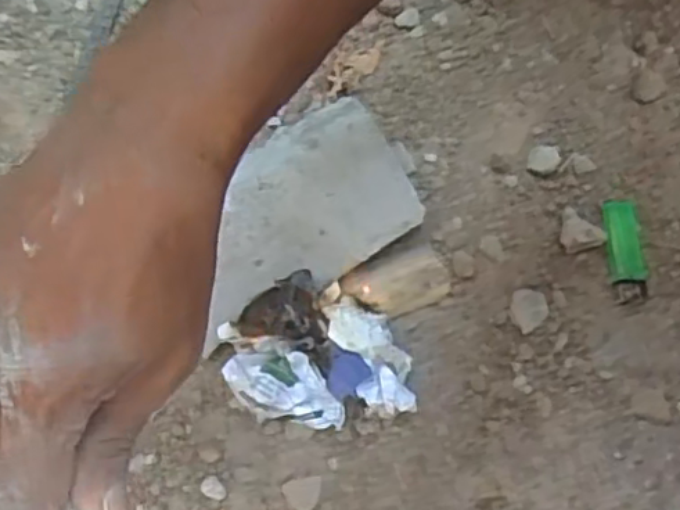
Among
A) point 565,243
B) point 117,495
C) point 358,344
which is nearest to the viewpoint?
point 117,495

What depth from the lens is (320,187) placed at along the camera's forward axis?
56.5 centimetres

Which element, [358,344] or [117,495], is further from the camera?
[358,344]

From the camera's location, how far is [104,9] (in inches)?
26.21

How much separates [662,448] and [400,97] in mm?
330

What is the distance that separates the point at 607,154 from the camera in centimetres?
64.9

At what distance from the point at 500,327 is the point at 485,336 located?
1.3 centimetres

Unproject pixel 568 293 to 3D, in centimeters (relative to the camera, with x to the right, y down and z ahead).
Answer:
(17.2, 2.9, 60.6)

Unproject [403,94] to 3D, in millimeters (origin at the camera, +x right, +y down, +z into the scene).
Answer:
(52, -131, 654)

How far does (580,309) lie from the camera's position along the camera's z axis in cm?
60.3

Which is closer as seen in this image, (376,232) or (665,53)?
(376,232)

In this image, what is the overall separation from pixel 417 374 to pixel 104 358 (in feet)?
1.279

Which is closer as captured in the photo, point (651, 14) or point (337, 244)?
point (337, 244)

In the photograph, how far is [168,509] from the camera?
0.560 metres

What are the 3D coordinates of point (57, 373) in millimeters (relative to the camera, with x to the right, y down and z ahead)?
(-80, 34, 225)

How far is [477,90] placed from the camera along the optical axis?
662 mm

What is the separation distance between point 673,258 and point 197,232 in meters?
0.474

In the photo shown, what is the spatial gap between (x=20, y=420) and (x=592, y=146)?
1.743 ft

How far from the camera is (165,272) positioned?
0.244m

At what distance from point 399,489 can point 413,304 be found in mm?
134

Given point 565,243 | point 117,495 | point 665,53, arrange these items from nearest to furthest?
point 117,495, point 565,243, point 665,53

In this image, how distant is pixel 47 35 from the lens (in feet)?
2.198

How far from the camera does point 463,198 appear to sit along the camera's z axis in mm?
627
